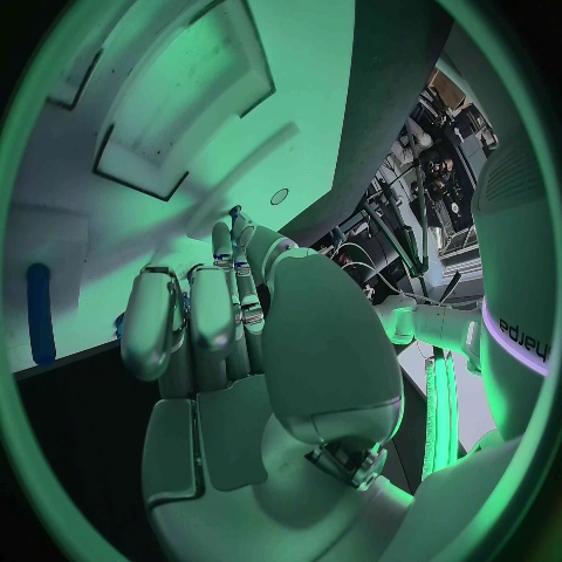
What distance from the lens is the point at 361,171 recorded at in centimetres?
24.9

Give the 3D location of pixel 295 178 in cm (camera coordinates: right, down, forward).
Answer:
(1.9, -8.6, 15.5)

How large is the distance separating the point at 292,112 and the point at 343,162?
140mm

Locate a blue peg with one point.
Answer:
(42,314)

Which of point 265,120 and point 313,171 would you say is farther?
point 313,171

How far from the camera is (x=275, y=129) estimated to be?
0.088 m

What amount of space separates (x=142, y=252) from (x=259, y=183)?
109 millimetres

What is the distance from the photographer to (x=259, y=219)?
0.590 ft

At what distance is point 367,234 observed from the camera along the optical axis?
51.93 inches

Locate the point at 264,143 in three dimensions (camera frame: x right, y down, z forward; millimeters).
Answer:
(-9, -76, 94)

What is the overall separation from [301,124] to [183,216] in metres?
0.105

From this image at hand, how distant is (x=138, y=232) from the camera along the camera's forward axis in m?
0.085

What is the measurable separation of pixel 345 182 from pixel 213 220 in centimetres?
24.5

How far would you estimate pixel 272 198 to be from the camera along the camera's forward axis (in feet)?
0.515

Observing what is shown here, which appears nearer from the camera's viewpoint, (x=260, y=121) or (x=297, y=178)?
(x=260, y=121)

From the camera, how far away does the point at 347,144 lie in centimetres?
15.2

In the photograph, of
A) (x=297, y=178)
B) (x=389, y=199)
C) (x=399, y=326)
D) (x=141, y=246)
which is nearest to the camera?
(x=141, y=246)

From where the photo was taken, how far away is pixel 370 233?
51.30 inches
